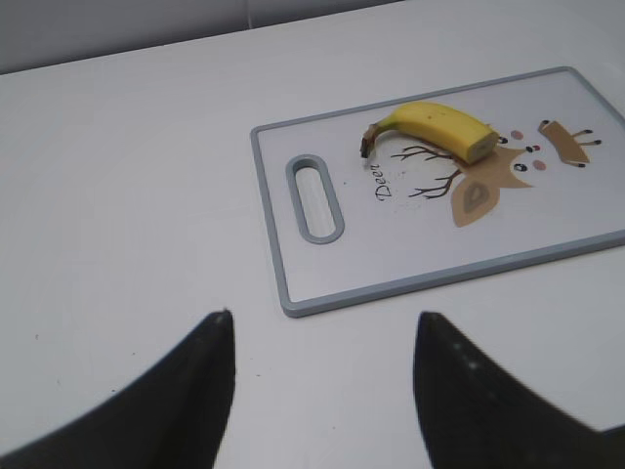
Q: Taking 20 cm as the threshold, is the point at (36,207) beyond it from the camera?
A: yep
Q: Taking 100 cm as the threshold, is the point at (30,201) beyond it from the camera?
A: nope
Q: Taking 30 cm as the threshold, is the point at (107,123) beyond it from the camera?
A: yep
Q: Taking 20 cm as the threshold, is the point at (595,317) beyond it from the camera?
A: yep
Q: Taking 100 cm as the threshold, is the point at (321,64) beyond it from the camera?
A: nope
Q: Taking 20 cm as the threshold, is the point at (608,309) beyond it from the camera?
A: yep
